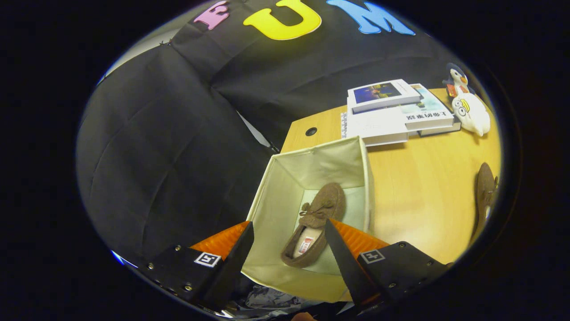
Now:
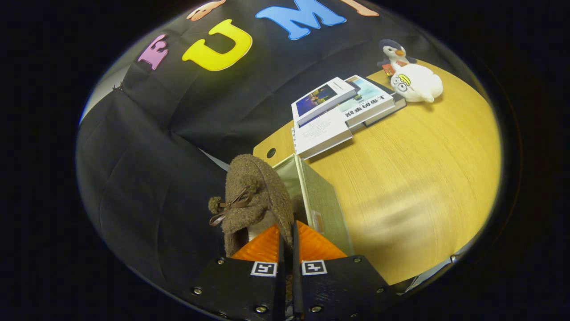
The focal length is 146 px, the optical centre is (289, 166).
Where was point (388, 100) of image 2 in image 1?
[449, 118]
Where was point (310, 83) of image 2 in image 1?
[371, 76]
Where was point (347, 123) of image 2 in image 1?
[406, 126]
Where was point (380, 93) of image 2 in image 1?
[443, 109]
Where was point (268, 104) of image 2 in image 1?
[323, 84]
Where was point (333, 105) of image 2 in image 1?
[395, 104]
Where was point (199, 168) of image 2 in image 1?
[229, 130]
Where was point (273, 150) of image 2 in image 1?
[314, 129]
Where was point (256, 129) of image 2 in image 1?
[301, 105]
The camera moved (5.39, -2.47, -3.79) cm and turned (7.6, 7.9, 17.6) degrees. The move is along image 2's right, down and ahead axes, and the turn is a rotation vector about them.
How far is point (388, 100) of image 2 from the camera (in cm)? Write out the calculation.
In image 1: (449, 118)
Lens distortion: too large to triangulate
Estimated depth ≈ 28.5 cm
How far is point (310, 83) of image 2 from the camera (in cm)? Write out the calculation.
In image 1: (371, 76)
Lens distortion: too large to triangulate
Estimated depth ≈ 60.1 cm
